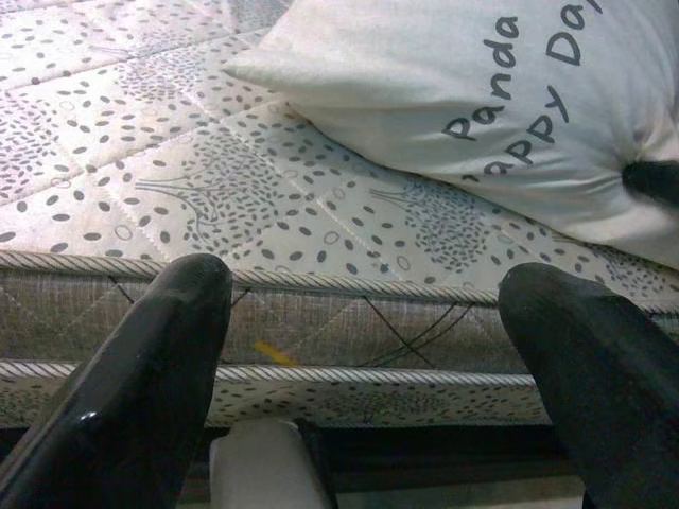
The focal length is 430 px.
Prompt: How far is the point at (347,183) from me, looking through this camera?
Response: 31.7 cm

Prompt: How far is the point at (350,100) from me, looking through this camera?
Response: 29.1 cm

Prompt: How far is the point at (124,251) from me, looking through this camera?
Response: 24.4 cm

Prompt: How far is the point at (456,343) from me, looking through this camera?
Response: 28.9 cm

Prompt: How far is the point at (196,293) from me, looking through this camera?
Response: 7.9 cm

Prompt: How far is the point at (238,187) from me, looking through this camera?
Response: 29.0 cm

